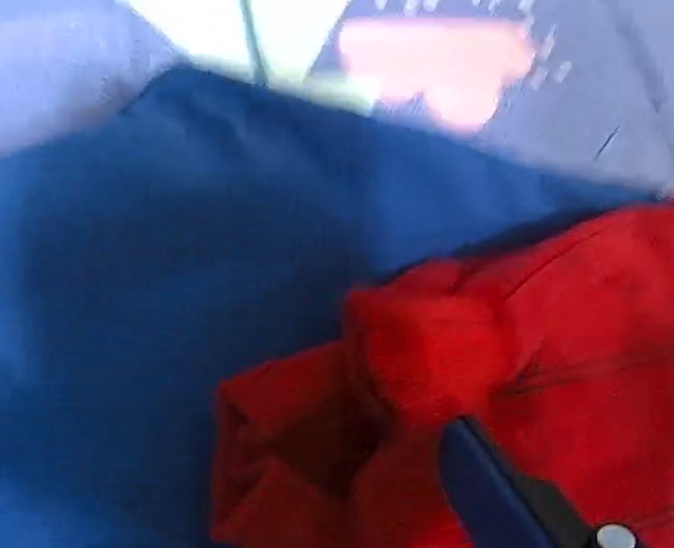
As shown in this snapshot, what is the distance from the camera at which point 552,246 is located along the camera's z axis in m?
0.173

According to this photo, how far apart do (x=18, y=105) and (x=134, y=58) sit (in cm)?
4.3

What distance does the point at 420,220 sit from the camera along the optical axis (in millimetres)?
179

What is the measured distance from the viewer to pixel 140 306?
0.142 meters

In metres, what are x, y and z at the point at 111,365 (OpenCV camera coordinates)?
(-0.057, 0.024, 0.137)

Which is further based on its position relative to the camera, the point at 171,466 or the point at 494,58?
the point at 494,58

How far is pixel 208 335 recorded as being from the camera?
14.8 centimetres

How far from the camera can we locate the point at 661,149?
0.752 ft

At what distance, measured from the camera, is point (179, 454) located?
14.0 centimetres

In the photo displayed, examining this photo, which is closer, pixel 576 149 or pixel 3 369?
pixel 3 369

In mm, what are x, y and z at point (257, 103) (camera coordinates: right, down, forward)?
(-22, -49, 160)

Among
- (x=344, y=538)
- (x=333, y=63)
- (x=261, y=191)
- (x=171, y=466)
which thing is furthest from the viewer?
(x=333, y=63)

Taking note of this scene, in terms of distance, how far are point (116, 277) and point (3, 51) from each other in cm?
9.7

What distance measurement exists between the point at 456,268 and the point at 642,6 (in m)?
0.219

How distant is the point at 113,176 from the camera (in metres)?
0.148

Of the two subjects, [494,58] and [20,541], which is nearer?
[20,541]

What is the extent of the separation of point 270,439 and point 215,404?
0.023 meters

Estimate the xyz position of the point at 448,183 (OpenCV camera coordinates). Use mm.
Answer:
(37, -29, 185)

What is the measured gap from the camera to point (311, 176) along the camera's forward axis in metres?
0.170

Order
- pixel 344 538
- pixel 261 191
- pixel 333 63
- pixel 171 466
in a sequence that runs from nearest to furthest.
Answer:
pixel 344 538 → pixel 171 466 → pixel 261 191 → pixel 333 63

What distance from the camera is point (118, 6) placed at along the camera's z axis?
0.577 feet

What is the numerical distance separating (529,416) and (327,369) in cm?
5.9

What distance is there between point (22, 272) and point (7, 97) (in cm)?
6.9
